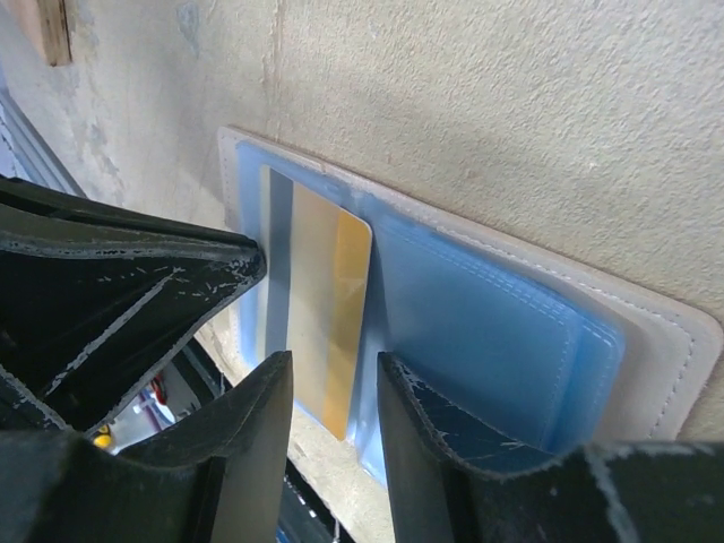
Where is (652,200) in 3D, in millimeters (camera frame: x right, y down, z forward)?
(49, -12, 85)

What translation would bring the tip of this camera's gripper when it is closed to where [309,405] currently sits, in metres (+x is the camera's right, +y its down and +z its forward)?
(-0.013, 0.026, 0.049)

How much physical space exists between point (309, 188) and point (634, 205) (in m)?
0.091

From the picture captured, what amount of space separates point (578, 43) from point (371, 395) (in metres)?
0.118

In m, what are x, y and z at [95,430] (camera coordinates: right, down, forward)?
(-0.078, 0.046, 0.138)

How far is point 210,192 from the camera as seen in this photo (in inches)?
8.06

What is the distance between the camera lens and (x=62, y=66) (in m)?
0.292

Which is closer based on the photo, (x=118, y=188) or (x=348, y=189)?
(x=348, y=189)

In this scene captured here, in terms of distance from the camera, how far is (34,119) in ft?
1.300

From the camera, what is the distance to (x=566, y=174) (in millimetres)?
94

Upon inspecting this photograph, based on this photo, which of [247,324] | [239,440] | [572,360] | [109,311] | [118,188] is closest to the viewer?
[239,440]

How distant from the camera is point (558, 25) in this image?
3.36 inches

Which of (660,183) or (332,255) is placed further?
(332,255)

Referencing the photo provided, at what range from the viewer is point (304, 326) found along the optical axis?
17.8 centimetres

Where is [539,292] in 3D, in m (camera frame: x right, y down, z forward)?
(0.037, 0.004, 0.105)

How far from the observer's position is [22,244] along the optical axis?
0.106m

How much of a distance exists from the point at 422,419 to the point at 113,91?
0.787ft

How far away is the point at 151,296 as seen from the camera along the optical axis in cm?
14.4

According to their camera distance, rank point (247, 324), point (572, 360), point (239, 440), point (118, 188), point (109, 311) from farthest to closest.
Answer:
point (118, 188) > point (247, 324) > point (109, 311) > point (572, 360) > point (239, 440)

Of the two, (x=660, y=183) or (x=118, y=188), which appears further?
(x=118, y=188)

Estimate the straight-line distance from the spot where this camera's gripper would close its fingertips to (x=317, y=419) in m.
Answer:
0.058

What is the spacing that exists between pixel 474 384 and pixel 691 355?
0.164 ft

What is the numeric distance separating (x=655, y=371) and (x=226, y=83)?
0.492 feet

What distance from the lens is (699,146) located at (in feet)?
0.254

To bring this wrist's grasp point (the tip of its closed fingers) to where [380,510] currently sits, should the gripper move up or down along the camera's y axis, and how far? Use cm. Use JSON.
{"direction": "down", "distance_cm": 6.9}

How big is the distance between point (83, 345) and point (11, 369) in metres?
0.019

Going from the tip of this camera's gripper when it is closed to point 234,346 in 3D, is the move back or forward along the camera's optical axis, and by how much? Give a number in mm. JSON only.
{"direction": "forward", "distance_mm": 103}
